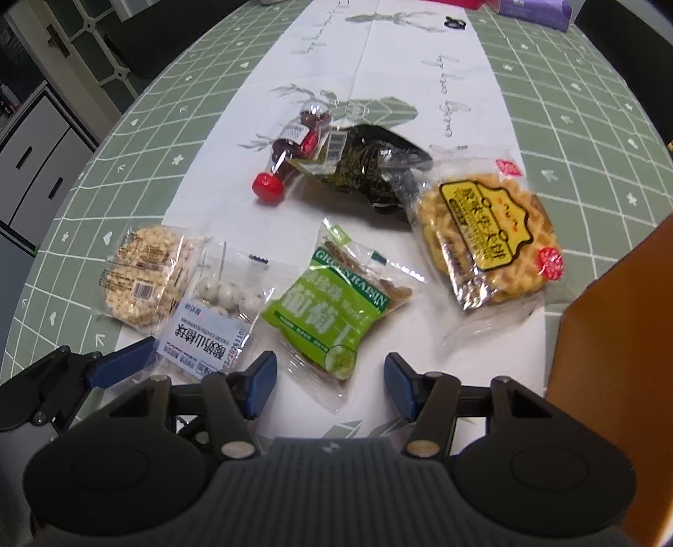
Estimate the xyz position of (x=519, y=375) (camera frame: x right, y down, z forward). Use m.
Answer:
(0.104, 0.050, 0.148)

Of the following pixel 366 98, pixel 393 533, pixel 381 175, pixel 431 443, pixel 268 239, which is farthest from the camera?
pixel 366 98

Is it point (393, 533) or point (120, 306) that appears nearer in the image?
point (393, 533)

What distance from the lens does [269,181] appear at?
0.202 meters

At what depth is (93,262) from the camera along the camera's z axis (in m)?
0.239

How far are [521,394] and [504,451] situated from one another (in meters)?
0.031

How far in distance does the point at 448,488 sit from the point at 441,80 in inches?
13.18

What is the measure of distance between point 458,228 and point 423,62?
25.0 centimetres

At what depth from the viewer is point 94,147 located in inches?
54.45

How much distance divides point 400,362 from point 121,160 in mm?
375

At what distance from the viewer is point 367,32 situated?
32.6cm

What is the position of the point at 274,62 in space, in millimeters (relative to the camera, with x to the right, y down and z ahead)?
(-71, -279, 321)

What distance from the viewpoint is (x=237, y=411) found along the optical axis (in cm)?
7.1

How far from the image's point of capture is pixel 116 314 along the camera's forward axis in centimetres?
18.7

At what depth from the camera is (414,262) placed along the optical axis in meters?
0.185

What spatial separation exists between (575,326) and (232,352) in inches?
7.38

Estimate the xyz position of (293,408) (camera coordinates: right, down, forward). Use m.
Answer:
(-0.021, 0.067, 0.163)

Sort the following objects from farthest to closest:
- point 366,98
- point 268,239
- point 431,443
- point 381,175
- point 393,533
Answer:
point 366,98
point 268,239
point 381,175
point 431,443
point 393,533

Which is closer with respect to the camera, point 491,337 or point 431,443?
point 431,443

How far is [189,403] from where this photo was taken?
8.1cm

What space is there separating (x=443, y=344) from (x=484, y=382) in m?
0.032

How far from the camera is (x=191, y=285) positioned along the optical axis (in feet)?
0.675

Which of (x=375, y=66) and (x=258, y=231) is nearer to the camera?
(x=258, y=231)
